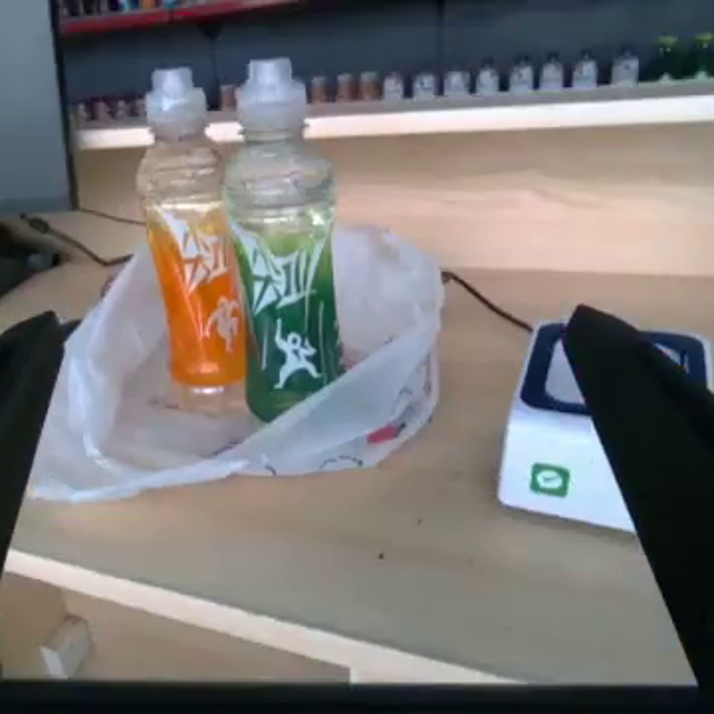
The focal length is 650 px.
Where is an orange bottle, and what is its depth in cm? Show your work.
Location: (183, 167)
Edges: (165, 69), (211, 395)
Span in pixels = √((211 - 165)² + (395 - 69)²) = 329 px
True span ≈ 22.7 cm
Depth = focal length · true span / span in pixels = 650 · 22.7 / 329 = 44.8 cm
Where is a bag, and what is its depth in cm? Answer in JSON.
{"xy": [125, 445], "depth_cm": 43.1}
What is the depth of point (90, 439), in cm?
41.4
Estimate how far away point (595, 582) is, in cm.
31.9
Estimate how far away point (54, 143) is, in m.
0.689
